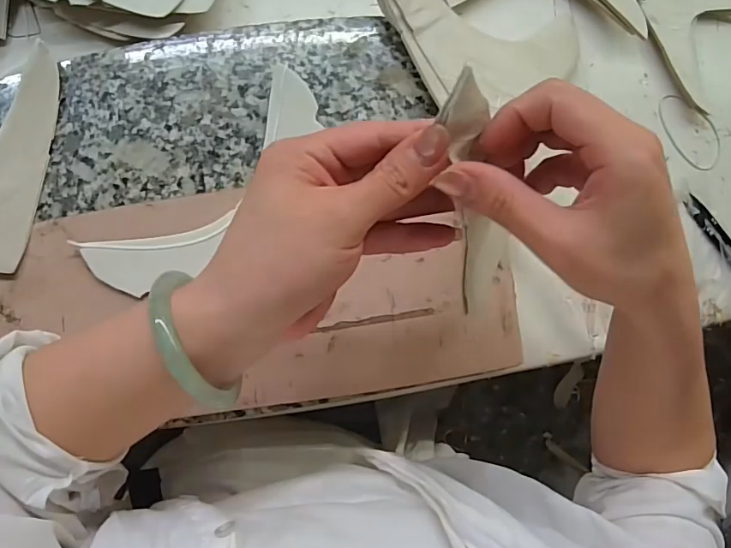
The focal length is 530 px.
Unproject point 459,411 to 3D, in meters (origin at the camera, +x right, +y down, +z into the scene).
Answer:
(0.207, 0.302, 1.128)

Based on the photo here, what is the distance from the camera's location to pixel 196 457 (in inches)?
14.69

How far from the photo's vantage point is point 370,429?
460 mm

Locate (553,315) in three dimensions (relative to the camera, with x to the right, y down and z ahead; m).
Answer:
(0.147, 0.032, 0.398)

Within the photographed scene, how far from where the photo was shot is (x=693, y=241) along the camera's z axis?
1.442 ft

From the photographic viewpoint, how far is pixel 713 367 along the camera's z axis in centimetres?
132.4

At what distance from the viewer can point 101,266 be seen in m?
0.324

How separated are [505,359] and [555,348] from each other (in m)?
0.056

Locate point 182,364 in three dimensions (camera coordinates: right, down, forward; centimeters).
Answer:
(-7.6, 3.7, 21.0)

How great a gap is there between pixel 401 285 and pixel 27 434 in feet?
0.828

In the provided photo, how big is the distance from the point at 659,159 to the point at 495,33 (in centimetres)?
24.8

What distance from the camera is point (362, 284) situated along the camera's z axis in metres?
0.357

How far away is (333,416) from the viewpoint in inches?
18.18

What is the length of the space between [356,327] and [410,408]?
0.476 feet

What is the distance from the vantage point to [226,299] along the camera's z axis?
210 mm

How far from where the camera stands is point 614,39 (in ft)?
1.481
